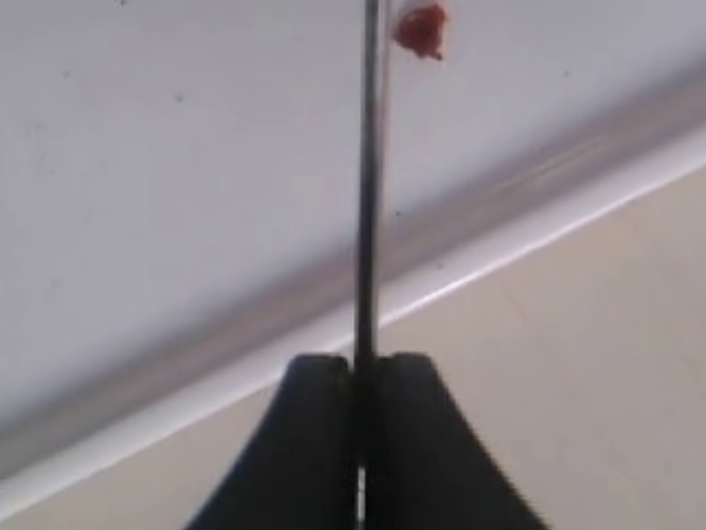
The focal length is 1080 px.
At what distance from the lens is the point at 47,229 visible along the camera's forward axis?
23.8 cm

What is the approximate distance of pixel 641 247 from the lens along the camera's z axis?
205mm

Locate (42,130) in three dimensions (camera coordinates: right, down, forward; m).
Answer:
(-0.069, -0.030, 0.242)

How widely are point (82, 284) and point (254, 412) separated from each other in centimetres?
4.7

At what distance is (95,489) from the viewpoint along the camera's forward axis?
22.7 cm

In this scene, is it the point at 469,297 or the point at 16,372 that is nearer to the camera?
the point at 469,297

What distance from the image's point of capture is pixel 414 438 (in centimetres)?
9.8

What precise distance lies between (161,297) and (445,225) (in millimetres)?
62

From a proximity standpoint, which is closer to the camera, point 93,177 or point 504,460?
point 504,460

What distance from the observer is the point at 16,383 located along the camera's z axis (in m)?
0.23

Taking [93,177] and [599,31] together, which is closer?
[599,31]

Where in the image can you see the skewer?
(372,89)

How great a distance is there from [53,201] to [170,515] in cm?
7.1

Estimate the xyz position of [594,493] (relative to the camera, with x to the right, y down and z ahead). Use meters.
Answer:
(0.043, 0.041, 0.202)

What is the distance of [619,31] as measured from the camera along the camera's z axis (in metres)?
0.21

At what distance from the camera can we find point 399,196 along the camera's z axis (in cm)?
21.7

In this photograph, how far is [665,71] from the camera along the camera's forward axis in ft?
0.68

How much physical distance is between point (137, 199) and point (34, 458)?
0.183 ft
